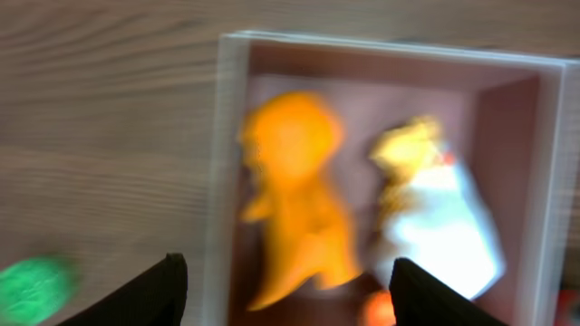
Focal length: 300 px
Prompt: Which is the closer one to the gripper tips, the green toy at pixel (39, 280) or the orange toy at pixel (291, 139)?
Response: the orange toy

